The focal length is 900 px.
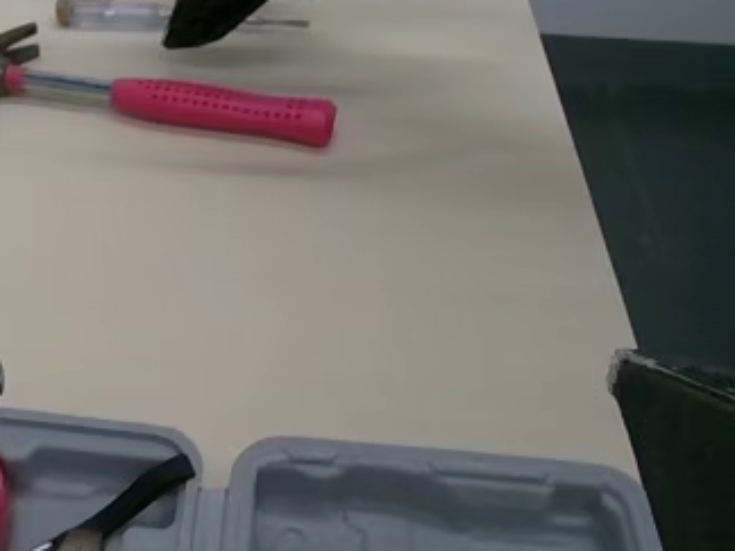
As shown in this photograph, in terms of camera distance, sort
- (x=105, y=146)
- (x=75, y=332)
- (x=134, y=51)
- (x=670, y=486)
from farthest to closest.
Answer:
1. (x=134, y=51)
2. (x=105, y=146)
3. (x=75, y=332)
4. (x=670, y=486)

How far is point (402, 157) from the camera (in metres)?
0.395

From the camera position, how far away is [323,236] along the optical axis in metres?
0.353

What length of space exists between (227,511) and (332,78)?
251mm

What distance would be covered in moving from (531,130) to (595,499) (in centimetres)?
20.3

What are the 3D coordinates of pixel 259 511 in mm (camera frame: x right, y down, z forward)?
(-31, 67, 250)

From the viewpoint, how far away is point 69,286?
0.316 meters

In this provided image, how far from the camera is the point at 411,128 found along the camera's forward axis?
0.411 meters

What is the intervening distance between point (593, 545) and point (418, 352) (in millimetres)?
86

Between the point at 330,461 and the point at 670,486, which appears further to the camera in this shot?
the point at 330,461

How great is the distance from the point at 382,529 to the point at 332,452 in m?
0.026

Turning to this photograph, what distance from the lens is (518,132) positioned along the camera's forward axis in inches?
16.48

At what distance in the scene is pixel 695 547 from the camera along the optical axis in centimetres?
9.0

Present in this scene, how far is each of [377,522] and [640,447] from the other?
0.546 feet

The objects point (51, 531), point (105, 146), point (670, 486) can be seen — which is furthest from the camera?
point (105, 146)

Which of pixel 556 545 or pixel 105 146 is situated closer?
pixel 556 545

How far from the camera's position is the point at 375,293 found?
33.3 cm

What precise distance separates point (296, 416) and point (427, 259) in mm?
93

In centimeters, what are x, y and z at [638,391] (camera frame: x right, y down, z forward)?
(2.9, 1.3, 10.1)

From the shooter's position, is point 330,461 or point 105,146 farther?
point 105,146

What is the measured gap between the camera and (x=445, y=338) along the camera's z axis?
0.321 m

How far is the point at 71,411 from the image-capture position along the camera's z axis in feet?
0.904

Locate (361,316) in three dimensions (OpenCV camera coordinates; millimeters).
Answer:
(-3, 15, 324)
